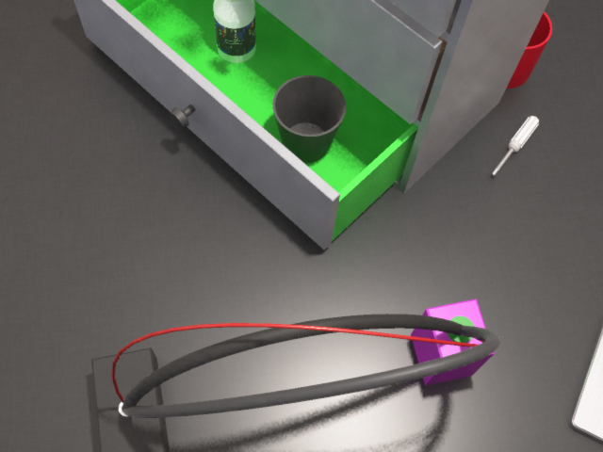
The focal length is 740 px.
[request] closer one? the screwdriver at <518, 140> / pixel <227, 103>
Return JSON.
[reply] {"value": "pixel <227, 103>"}
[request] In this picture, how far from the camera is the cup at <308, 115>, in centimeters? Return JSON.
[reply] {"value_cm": 97.7}
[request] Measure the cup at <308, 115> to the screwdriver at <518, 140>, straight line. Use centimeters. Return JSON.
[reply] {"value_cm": 28.4}
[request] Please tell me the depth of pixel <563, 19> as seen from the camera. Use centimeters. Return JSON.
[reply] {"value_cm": 110.6}
